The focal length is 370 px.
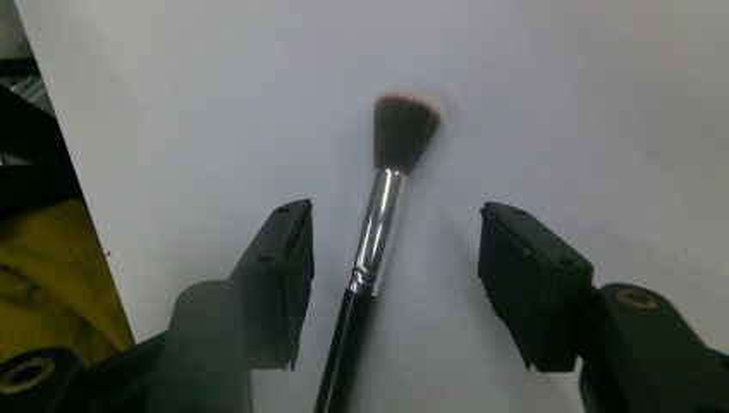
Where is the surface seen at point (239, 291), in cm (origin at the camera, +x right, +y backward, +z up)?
(-2.2, -6.8, -1.5)

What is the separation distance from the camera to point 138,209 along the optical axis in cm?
18.2

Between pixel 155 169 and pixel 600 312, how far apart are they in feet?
0.622

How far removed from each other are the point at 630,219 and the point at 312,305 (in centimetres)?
12.4

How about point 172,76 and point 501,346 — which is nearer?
point 501,346

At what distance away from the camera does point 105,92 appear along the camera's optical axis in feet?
0.647

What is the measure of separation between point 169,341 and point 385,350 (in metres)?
0.103

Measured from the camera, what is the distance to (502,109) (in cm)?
14.8

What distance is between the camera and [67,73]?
0.206 m

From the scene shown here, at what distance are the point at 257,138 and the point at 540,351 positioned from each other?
0.469 ft

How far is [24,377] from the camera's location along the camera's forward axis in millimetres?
51

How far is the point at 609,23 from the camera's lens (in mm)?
143

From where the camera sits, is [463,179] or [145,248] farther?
[145,248]

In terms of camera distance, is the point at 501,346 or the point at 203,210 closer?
the point at 501,346

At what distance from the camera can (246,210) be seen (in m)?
0.168

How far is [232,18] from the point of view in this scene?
186 millimetres

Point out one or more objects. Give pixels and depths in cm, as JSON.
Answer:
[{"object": "brush", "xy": [384, 214], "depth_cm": 14.3}]

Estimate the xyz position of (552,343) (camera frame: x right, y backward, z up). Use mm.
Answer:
(37, -72, -26)
